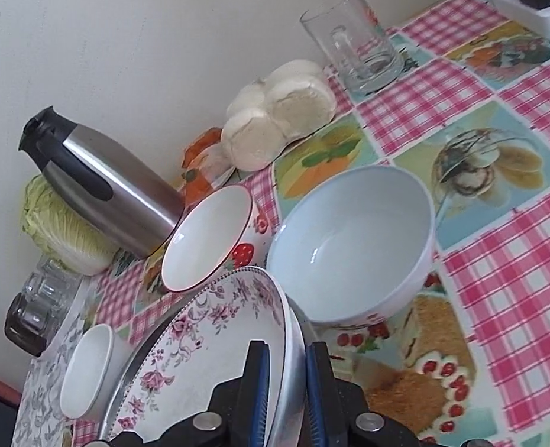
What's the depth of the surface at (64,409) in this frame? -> Close to 30.5 centimetres.
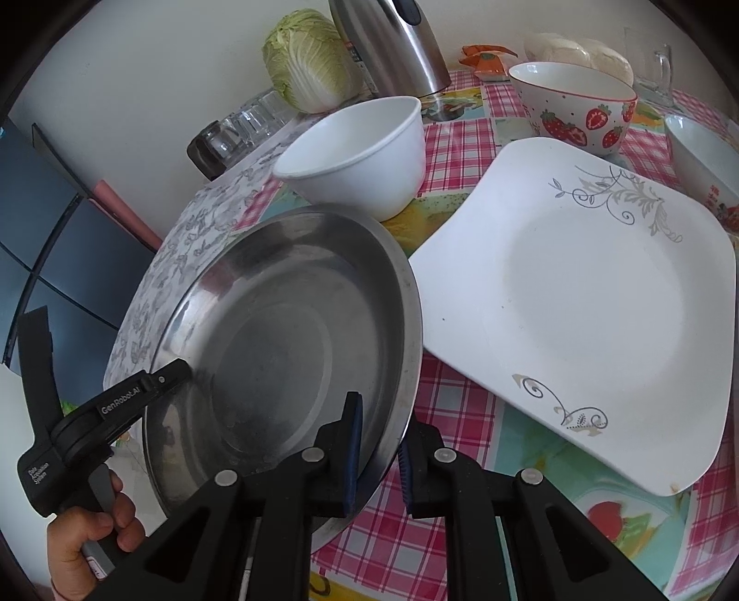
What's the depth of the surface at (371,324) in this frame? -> Close to 15.5 centimetres.
